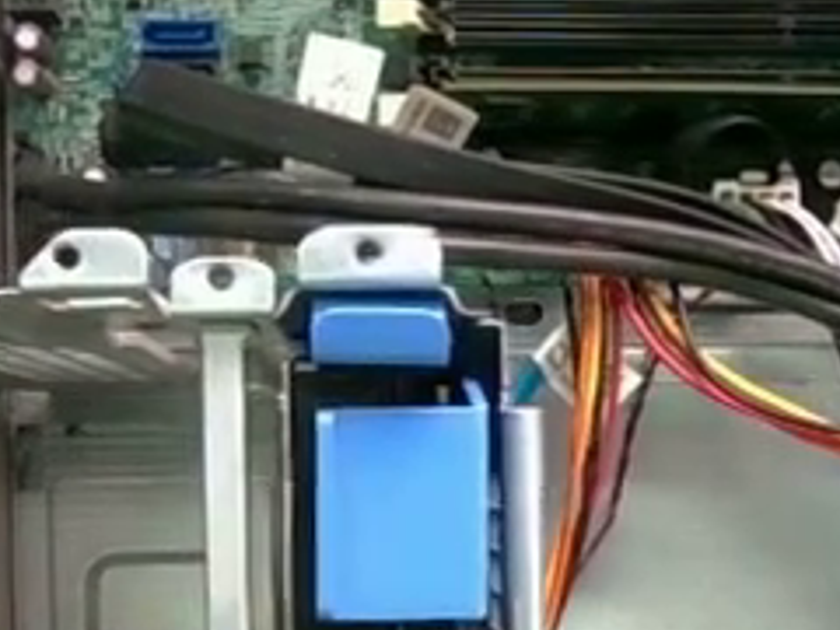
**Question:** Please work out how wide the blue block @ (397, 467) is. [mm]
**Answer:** 21

